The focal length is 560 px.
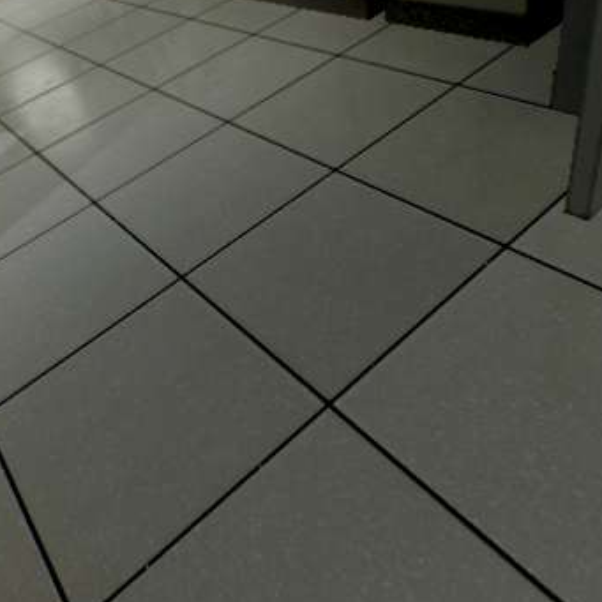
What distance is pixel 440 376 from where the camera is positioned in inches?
39.4

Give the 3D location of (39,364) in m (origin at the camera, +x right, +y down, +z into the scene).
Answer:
(-0.57, 0.13, 1.20)

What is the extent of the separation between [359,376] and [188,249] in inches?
22.5

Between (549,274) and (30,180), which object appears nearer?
(549,274)

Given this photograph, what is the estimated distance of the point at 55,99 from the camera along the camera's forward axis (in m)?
2.20

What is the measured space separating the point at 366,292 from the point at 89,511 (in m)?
0.65

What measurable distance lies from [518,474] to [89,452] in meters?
0.72

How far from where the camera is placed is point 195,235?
1401mm

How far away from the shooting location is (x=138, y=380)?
1.12m

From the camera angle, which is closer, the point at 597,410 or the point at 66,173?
the point at 597,410

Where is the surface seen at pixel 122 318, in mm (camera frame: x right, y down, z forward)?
(-402, 36, 1244)

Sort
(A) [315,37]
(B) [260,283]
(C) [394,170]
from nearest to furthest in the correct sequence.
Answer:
(B) [260,283] < (C) [394,170] < (A) [315,37]

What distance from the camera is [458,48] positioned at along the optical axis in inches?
71.3

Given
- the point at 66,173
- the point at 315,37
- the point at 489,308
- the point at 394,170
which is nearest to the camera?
the point at 489,308

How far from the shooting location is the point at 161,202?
153cm

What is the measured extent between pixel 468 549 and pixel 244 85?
1.63 meters

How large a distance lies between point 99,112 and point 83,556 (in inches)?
64.8

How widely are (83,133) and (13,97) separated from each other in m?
0.67

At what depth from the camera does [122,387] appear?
111 cm

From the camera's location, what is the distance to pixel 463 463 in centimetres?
89

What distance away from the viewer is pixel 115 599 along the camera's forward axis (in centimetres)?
85

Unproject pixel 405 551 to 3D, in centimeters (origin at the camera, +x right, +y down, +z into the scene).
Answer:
(14, 34, 82)
